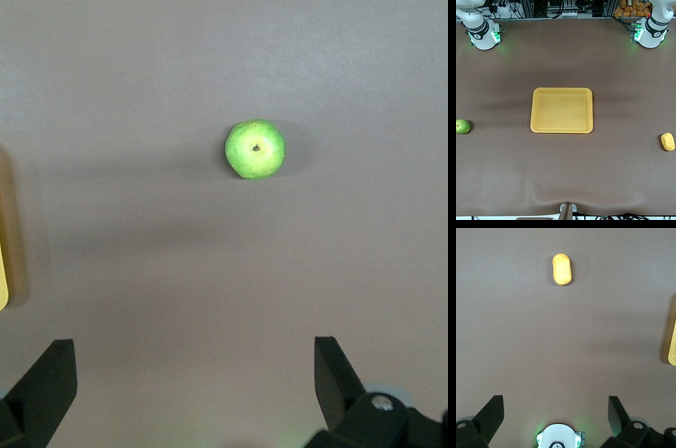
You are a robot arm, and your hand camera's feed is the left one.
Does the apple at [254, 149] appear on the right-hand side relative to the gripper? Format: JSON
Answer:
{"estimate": true}
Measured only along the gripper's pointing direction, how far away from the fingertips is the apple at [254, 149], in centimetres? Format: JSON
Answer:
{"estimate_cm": 34.9}
